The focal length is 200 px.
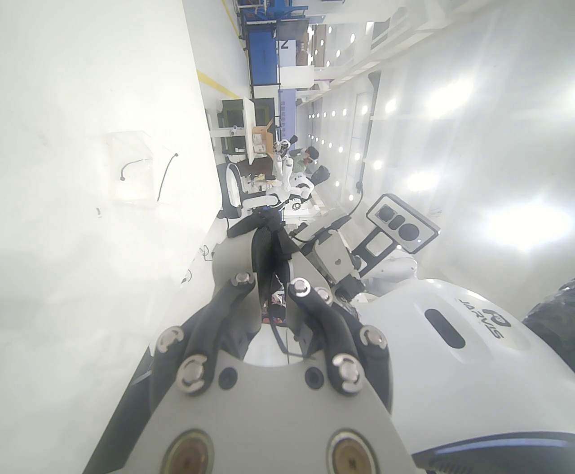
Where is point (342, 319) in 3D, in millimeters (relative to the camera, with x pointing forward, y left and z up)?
(78, -26, -33)

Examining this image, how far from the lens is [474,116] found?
3.213 metres

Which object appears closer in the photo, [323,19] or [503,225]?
[503,225]

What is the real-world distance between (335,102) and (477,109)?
144.25 inches

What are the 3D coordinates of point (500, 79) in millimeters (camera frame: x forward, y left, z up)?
(2892, -3230, 2250)

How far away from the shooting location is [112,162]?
26.5cm

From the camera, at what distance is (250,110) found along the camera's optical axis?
204.0 centimetres

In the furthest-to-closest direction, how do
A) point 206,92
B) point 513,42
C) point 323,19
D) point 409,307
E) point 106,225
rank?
point 323,19
point 513,42
point 206,92
point 409,307
point 106,225

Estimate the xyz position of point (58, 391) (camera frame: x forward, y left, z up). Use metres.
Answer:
(0.188, 0.205, -0.146)

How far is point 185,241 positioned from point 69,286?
245 mm

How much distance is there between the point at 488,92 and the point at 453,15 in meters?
1.427

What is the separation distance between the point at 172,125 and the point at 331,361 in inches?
20.12

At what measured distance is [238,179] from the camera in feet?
8.237

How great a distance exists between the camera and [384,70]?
464.9cm

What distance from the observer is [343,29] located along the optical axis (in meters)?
4.949

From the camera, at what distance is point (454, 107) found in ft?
11.312

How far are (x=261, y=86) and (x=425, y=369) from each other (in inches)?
234.43

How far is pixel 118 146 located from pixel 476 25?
528.8 cm

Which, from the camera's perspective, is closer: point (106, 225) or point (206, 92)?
point (106, 225)

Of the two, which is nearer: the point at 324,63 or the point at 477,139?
the point at 477,139

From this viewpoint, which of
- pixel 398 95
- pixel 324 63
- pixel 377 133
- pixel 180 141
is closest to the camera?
pixel 180 141

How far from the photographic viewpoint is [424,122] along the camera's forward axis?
3946mm

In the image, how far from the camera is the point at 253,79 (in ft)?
15.623
